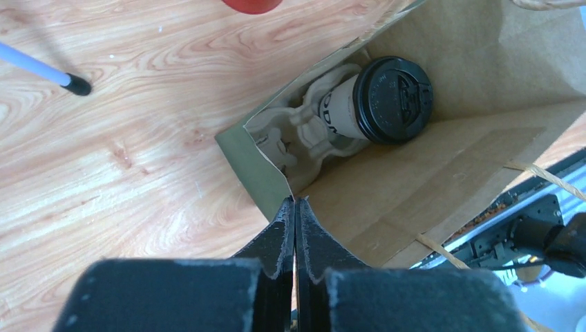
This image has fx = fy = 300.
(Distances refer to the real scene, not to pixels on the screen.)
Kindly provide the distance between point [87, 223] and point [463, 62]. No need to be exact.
Straight-line distance, point [87, 223] to point [463, 62]: 0.43 m.

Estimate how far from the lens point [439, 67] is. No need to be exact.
Point [439, 67] sits 0.28 m from the camera.

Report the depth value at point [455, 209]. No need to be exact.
Point [455, 209] sits 0.17 m from the camera.

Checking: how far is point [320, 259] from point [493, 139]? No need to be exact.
The real-world distance between point [320, 259] and point [493, 139] is approximately 0.20 m.

